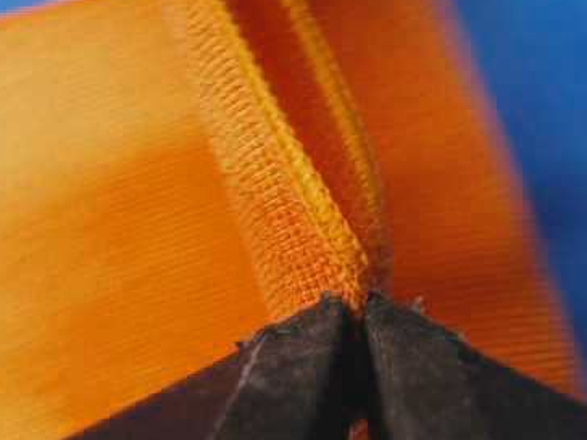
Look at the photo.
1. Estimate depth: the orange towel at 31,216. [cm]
25.5 cm
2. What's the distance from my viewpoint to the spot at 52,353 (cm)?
24.1 cm
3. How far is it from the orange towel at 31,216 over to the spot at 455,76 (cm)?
10.9 cm
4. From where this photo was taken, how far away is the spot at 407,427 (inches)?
3.7 in
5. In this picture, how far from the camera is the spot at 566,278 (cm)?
25.3 cm
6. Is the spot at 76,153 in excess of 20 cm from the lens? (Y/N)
Y
